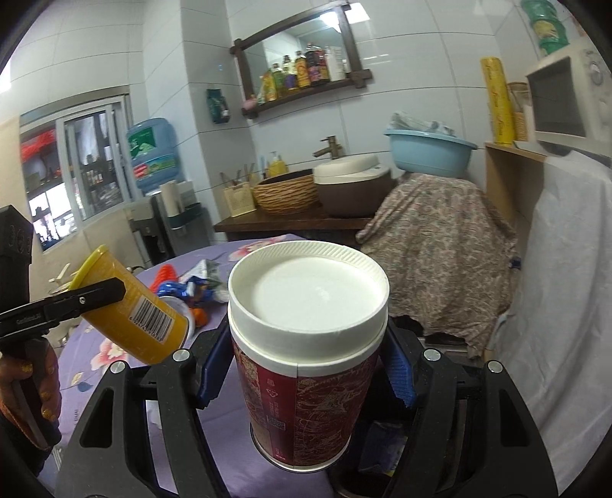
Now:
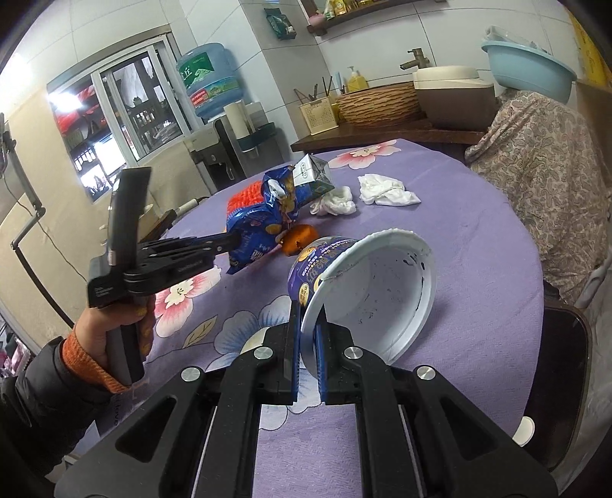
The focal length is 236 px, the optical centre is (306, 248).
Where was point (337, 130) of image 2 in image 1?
[254, 214]
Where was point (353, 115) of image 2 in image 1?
[264, 204]
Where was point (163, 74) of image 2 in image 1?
[115, 136]
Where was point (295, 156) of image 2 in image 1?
[218, 236]
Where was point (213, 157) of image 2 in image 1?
[147, 229]
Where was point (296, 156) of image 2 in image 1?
[218, 237]
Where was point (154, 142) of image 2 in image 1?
[99, 203]
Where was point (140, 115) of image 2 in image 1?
[90, 173]
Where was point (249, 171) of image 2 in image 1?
[177, 247]
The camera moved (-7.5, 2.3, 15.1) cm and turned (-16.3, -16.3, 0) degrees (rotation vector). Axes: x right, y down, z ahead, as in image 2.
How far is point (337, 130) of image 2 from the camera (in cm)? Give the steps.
Match in image 1: (254, 214)
Lens distortion: too large to triangulate
Estimated depth ≈ 89.8 cm
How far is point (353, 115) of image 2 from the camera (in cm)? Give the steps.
Match in image 1: (264, 204)
Lens distortion: too large to triangulate
Estimated depth ≈ 74.1 cm
